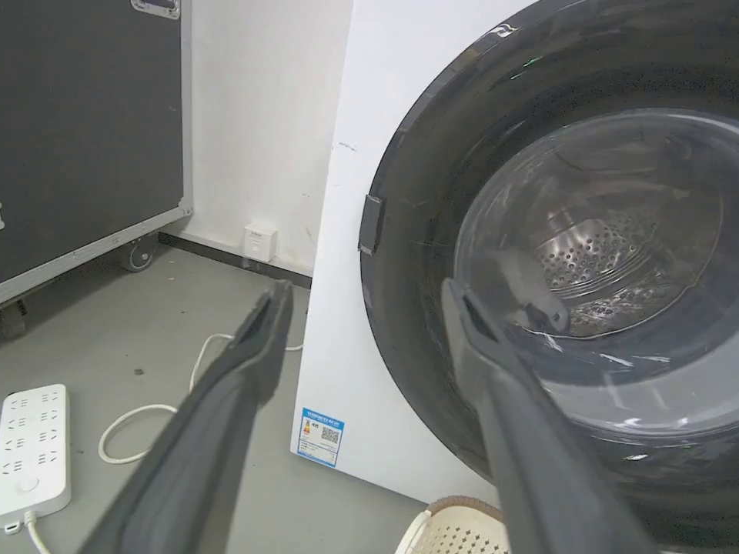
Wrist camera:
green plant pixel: not in the image
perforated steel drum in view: yes
